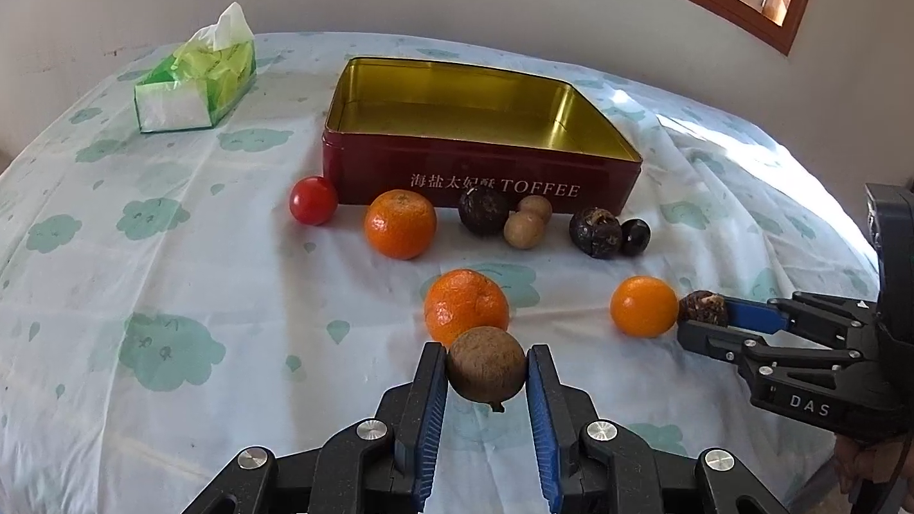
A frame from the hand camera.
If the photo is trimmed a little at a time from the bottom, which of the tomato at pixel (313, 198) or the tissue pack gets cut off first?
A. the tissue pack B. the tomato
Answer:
B. the tomato
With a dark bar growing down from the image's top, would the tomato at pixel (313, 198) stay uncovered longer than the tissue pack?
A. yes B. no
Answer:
A. yes
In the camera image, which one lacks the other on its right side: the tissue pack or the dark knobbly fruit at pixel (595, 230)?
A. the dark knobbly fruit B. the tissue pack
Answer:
A. the dark knobbly fruit
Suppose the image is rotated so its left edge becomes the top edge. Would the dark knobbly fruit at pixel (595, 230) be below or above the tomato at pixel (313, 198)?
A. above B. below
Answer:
B. below
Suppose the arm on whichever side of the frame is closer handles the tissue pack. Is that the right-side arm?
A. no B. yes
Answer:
A. no
